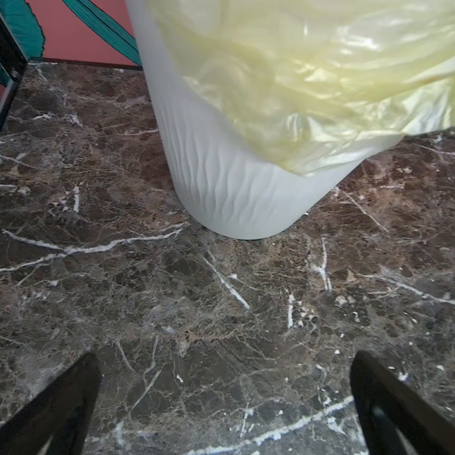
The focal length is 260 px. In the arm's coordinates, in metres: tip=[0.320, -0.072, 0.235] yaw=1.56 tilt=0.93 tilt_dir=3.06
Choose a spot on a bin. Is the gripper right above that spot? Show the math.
Bin: pixel (221, 189)
Going straight down, the gripper lands at: (203, 359)
Error right in the picture ≈ 0.010 m
Error up in the picture ≈ 0.132 m
Picture right, in the arm's axes = (cos(yaw), sin(yaw)) = (cos(1.56), sin(1.56)) = (0.011, 1.000)
Picture up, in the arm's axes = (-sin(yaw), cos(yaw)) = (-1.000, 0.011)
Move = error right × picture right + error up × picture up = 0.010 × (0.011, 1.000) + 0.132 × (-1.000, 0.011) = (-0.132, 0.011) m
Goal = tip + move = (0.320, -0.072) + (-0.132, 0.011) = (0.188, -0.061) m
Distance to move = √((-0.132)² + 0.011²) = 0.132 m
Lined up (within 0.02 m)? 0.132 ≥ 0.02, so no
